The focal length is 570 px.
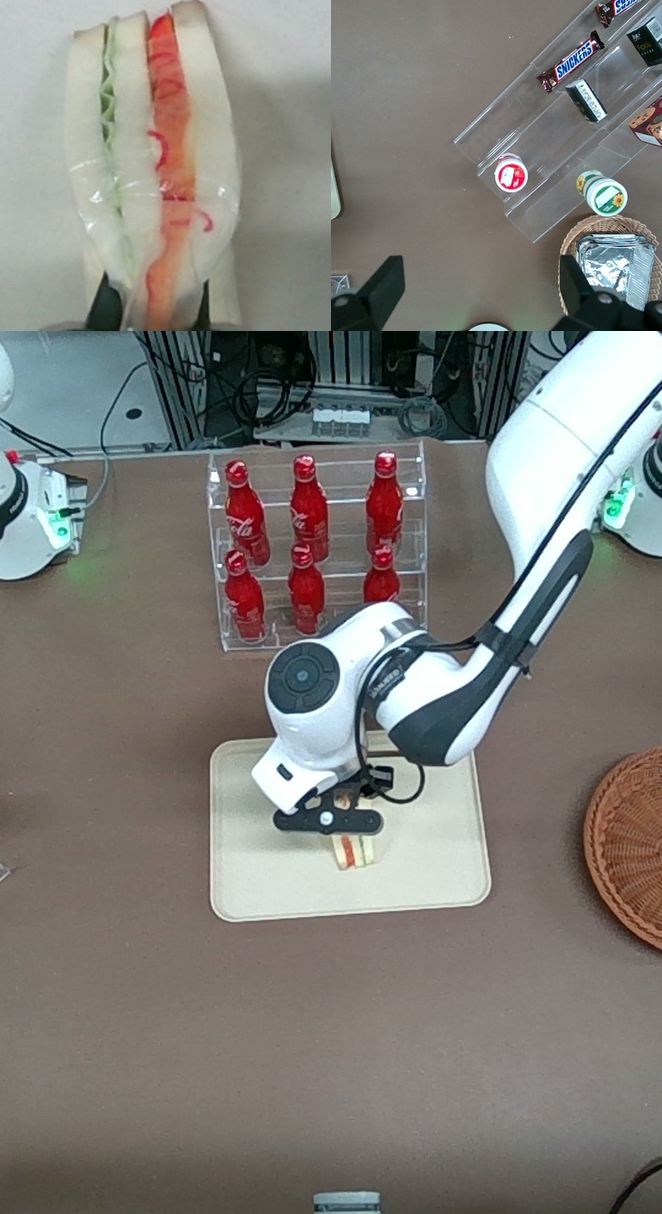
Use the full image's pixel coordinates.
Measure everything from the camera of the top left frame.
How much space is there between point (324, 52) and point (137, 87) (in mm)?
70

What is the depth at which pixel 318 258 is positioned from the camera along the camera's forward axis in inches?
8.61

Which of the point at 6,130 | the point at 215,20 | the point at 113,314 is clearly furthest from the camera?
the point at 6,130

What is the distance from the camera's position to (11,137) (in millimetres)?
225

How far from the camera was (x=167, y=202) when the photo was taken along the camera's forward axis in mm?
152

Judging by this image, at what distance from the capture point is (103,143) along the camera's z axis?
0.17 meters

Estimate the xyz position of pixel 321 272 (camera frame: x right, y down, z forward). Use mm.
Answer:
(60, 41, 220)

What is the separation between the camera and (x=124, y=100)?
174 millimetres

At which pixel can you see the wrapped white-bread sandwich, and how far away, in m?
(155, 146), 0.162 m

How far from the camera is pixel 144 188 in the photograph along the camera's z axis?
0.511 feet

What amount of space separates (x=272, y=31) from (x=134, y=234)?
0.307 feet

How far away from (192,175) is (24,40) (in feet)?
0.32

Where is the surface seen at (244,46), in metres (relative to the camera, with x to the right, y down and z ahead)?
(0.029, -0.043, 0.201)

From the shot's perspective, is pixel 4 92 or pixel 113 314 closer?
pixel 113 314

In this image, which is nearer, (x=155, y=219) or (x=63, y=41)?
(x=155, y=219)

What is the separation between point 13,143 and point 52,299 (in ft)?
0.22

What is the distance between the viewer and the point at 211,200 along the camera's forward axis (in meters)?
0.15

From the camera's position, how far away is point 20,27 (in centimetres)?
21.2
